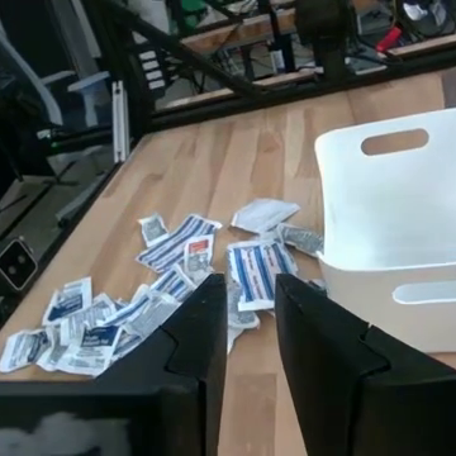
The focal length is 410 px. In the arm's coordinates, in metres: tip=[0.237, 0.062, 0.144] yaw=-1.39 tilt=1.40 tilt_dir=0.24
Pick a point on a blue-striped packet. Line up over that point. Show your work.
Blue-striped packet: pixel (162, 255)
Going straight down, the gripper lands: below the image
Gap right in the image ~ -0.124 m
Gap up in the image ~ 0.270 m
Image right, in the arm's axes = (cos(yaw), sin(yaw)) = (cos(-1.39), sin(-1.39)) = (0.180, -0.984)
Image up, in the arm's axes = (-sin(yaw), cos(yaw)) = (0.984, 0.180)
Move = gap right * image right + gap up * image up = -0.124 * (0.180, -0.984) + 0.270 * (0.984, 0.180) = (0.243, 0.171) m
New position = tip + move = (0.237, 0.062) + (0.243, 0.171) = (0.480, 0.233) m
Distance to move = sqrt(0.243**2 + 0.171**2) = 0.297 m
Lined up before moving (within 0.02 m)? 0.297 >= 0.02, so no
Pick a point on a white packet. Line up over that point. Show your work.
White packet: pixel (27, 342)
Going straight down, the gripper lands: below the image
Gap right in the image ~ -0.240 m
Gap up in the image ~ 0.176 m
Image right, in the arm's axes = (cos(yaw), sin(yaw)) = (cos(-1.39), sin(-1.39)) = (0.180, -0.984)
Image up, in the arm's axes = (-sin(yaw), cos(yaw)) = (0.984, 0.180)
Move = gap right * image right + gap up * image up = -0.240 * (0.180, -0.984) + 0.176 * (0.984, 0.180) = (0.130, 0.268) m
New position = tip + move = (0.237, 0.062) + (0.130, 0.268) = (0.367, 0.330) m
Distance to move = sqrt(0.130**2 + 0.268**2) = 0.298 m
Lined up before moving (within 0.02 m)? 0.298 >= 0.02, so no
